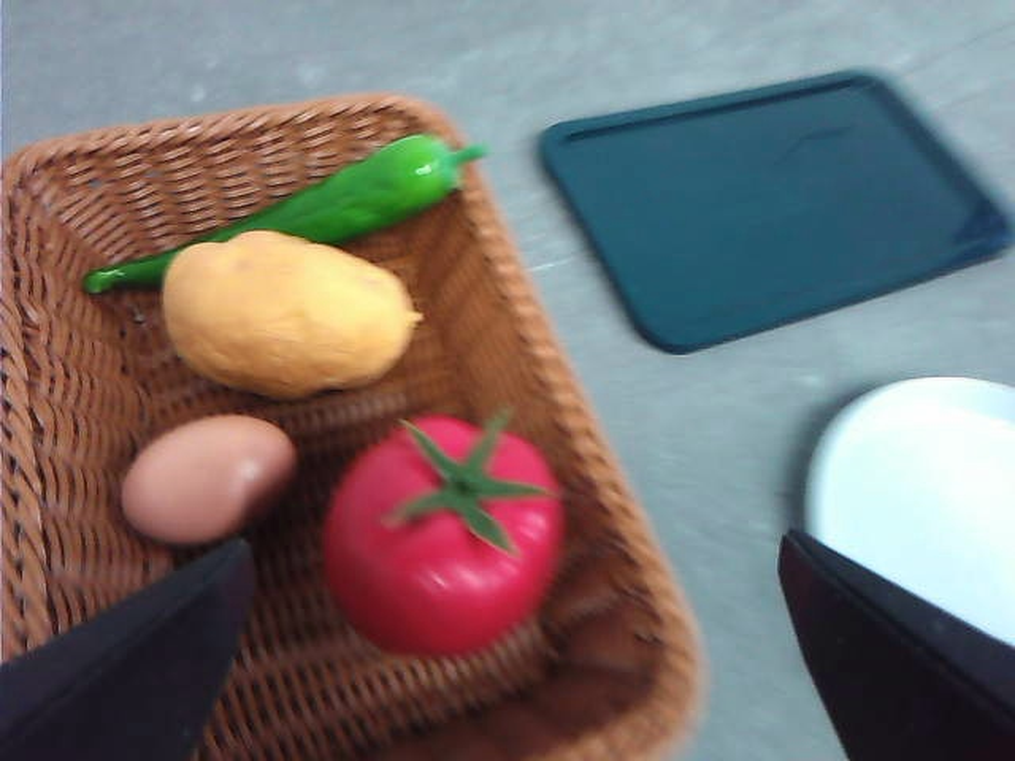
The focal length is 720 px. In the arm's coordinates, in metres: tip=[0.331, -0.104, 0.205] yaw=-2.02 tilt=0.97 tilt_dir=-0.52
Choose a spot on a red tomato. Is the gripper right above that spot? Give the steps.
Red tomato: pixel (446, 538)
Where the gripper would land: (482, 720)
Gap right in the picture: about -0.015 m
Gap up in the picture: about 0.040 m
Picture right, in the arm's axes = (cos(yaw), sin(yaw)) = (cos(-2.02), sin(-2.02)) = (-0.434, -0.901)
Picture up, in the arm's axes = (-sin(yaw), cos(yaw)) = (0.901, -0.434)
Move = gap right * picture right + gap up * picture up = -0.015 * (-0.434, -0.901) + 0.040 * (0.901, -0.434) = (0.043, -0.004) m
Goal = tip + move = (0.331, -0.104) + (0.043, -0.004) = (0.374, -0.108) m
Distance to move = sqrt(0.043^2 + (-0.004)^2) = 0.043 m
Lined up (within 0.02 m)? 0.043 >= 0.02, so no
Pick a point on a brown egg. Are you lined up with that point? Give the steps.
Brown egg: pixel (208, 478)
Where the gripper would land: (482, 720)
Gap right in the picture: about -0.099 m
Gap up in the picture: about 0.071 m
Picture right, in the arm's axes = (cos(yaw), sin(yaw)) = (cos(-2.02), sin(-2.02)) = (-0.434, -0.901)
Picture up, in the arm's axes = (-sin(yaw), cos(yaw)) = (0.901, -0.434)
Move = gap right * picture right + gap up * picture up = -0.099 * (-0.434, -0.901) + 0.071 * (0.901, -0.434) = (0.107, 0.058) m
Goal = tip + move = (0.331, -0.104) + (0.107, 0.058) = (0.438, -0.046) m
Distance to move = sqrt(0.107^2 + 0.058^2) = 0.122 m
Lined up (within 0.02 m)? 0.122 >= 0.02, so no
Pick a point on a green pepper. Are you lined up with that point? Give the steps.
Green pepper: pixel (319, 208)
Where the gripper would land: (482, 720)
Gap right in the picture: about -0.077 m
Gap up in the picture: about 0.197 m
Picture right, in the arm's axes = (cos(yaw), sin(yaw)) = (cos(-2.02), sin(-2.02)) = (-0.434, -0.901)
Picture up, in the arm's axes = (-sin(yaw), cos(yaw)) = (0.901, -0.434)
Move = gap right * picture right + gap up * picture up = -0.077 * (-0.434, -0.901) + 0.197 * (0.901, -0.434) = (0.211, -0.016) m
Goal = tip + move = (0.331, -0.104) + (0.211, -0.016) = (0.542, -0.120) m
Distance to move = sqrt(0.211^2 + (-0.016)^2) = 0.212 m
Lined up (within 0.02 m)? 0.212 >= 0.02, so no
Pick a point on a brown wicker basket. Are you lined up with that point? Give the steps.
Brown wicker basket: pixel (80, 365)
Where the gripper would land: (482, 720)
Gap right in the picture: about -0.158 m
Gap up in the picture: about 0.118 m
Picture right, in the arm's axes = (cos(yaw), sin(yaw)) = (cos(-2.02), sin(-2.02)) = (-0.434, -0.901)
Picture up, in the arm's axes = (-sin(yaw), cos(yaw)) = (0.901, -0.434)
Move = gap right * picture right + gap up * picture up = -0.158 * (-0.434, -0.901) + 0.118 * (0.901, -0.434) = (0.175, 0.091) m
Goal = tip + move = (0.331, -0.104) + (0.175, 0.091) = (0.506, -0.013) m
Distance to move = sqrt(0.175^2 + 0.091^2) = 0.197 m
Lined up (within 0.02 m)? 0.197 >= 0.02, so no
